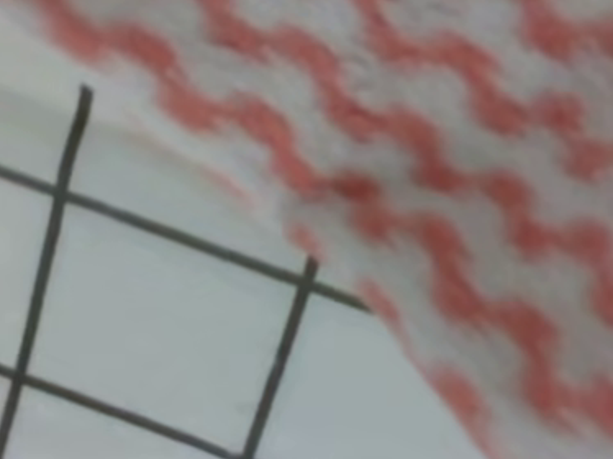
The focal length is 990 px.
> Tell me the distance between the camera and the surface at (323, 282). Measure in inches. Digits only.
6.8
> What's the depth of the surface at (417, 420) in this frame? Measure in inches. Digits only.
7.0
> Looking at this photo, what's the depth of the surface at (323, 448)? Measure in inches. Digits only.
7.1
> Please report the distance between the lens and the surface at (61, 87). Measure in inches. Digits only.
6.9
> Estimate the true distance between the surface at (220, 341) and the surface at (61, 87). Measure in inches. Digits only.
2.1
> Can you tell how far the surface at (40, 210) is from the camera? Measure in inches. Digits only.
7.2
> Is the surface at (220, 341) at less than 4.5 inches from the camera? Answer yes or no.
no
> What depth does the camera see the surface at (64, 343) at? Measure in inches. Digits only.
7.3
